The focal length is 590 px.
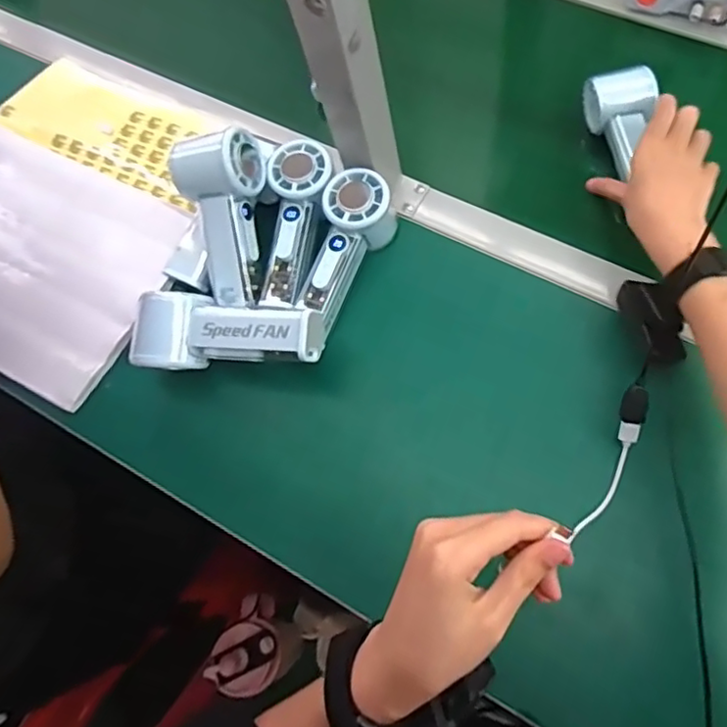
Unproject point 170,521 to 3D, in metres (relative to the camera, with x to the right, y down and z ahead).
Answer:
(-0.200, 0.162, 0.724)

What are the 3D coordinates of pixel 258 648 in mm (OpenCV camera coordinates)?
(-138, 397, 970)

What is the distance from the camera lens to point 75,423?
21.24 inches

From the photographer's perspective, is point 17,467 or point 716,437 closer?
point 716,437

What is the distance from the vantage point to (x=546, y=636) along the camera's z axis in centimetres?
43.1

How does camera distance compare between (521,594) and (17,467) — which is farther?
(17,467)

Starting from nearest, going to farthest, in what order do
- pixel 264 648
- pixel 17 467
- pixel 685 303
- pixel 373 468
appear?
pixel 685 303, pixel 373 468, pixel 17 467, pixel 264 648

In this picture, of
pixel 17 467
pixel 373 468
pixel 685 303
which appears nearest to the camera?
pixel 685 303

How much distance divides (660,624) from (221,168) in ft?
1.545

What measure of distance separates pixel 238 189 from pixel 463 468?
0.966 feet

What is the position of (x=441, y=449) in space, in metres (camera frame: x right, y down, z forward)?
(0.068, 0.065, 0.499)

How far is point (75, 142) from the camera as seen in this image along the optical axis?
63.6cm

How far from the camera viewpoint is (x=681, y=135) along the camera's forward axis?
1.454ft

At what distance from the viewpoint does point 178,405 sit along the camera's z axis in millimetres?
530

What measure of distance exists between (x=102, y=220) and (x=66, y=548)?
1.057 feet

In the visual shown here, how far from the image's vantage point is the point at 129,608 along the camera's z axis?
71.3cm

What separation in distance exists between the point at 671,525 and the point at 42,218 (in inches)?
24.91

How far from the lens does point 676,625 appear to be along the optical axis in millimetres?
411

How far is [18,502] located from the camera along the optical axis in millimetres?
630

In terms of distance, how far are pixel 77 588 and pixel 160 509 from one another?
0.095 meters

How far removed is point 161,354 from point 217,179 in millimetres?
146

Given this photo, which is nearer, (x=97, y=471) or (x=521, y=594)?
(x=521, y=594)

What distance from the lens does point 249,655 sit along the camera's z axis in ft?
3.165
